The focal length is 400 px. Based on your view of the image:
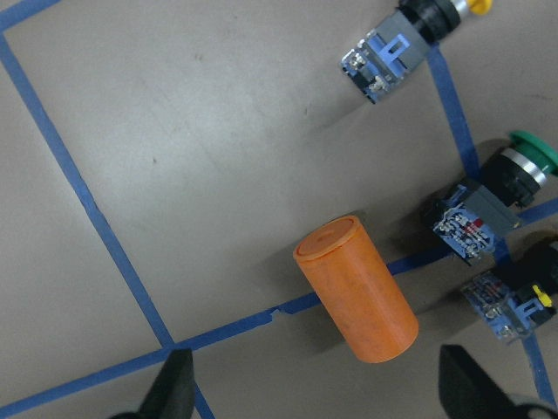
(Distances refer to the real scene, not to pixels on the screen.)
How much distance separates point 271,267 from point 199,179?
0.251ft

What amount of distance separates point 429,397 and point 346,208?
0.158m

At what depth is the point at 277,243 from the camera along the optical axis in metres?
0.272

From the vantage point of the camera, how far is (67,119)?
0.255 m

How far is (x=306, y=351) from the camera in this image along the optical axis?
0.291 m

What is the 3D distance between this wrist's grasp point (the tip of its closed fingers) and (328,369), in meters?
0.147

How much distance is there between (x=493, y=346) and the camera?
0.941ft

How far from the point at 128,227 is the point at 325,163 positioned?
0.138m

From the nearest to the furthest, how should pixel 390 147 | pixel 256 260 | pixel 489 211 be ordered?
pixel 489 211 < pixel 390 147 < pixel 256 260

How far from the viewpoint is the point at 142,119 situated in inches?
9.99

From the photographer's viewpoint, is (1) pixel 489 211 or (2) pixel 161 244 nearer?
(1) pixel 489 211

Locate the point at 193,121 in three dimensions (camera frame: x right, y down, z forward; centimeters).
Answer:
(-5.5, -5.6, 25.3)

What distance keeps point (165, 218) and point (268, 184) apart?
7.3cm

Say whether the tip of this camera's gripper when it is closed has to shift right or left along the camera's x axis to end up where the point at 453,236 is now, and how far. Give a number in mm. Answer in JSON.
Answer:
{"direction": "right", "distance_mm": 89}

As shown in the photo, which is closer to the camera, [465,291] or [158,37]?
[158,37]

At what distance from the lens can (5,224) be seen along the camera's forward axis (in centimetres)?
27.3

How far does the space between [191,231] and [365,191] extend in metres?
0.118

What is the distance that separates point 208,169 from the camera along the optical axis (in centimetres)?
26.1

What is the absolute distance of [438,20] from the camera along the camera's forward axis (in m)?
0.206

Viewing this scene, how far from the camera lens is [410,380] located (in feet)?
0.966

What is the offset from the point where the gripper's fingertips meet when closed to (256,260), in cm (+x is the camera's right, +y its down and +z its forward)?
(-2.9, -2.4, 11.5)

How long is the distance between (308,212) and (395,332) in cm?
9.0

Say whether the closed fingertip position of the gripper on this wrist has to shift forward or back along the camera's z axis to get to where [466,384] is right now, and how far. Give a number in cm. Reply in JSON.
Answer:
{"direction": "back", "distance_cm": 3.7}

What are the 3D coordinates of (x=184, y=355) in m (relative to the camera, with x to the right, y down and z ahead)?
(-0.033, 0.050, 0.139)

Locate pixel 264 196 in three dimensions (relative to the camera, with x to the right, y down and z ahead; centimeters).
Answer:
(-1.1, -0.9, 26.4)

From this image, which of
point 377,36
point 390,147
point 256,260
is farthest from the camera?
point 256,260

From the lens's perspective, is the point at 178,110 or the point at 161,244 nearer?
the point at 178,110
